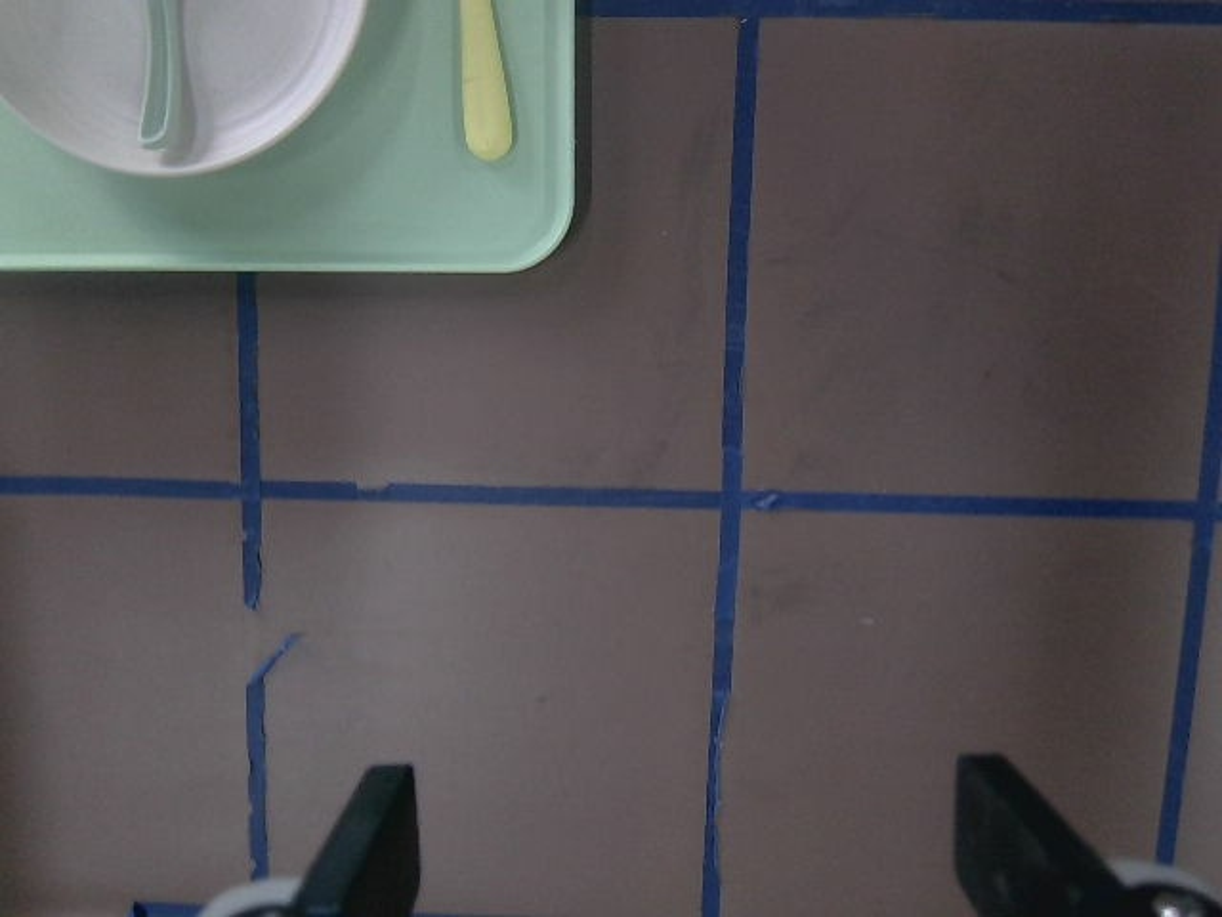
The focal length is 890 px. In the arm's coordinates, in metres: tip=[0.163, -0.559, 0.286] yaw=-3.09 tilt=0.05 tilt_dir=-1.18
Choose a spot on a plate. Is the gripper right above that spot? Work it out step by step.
Plate: at (251, 77)
Where the gripper would land: (654, 544)
Gap right in the picture: about -0.184 m
Gap up in the picture: about 0.228 m
Picture right, in the arm's axes = (cos(yaw), sin(yaw)) = (cos(-3.09), sin(-3.09)) = (-0.999, -0.052)
Picture up, in the arm's axes = (-sin(yaw), cos(yaw)) = (0.052, -0.999)
Move = gap right * picture right + gap up * picture up = -0.184 * (-0.999, -0.052) + 0.228 * (0.052, -0.999) = (0.196, -0.218) m
Goal = tip + move = (0.163, -0.559) + (0.196, -0.218) = (0.359, -0.777) m
Length of the move = sqrt(0.196^2 + (-0.218)^2) = 0.293 m
Lined up (within 0.02 m)? 0.293 >= 0.02, so no
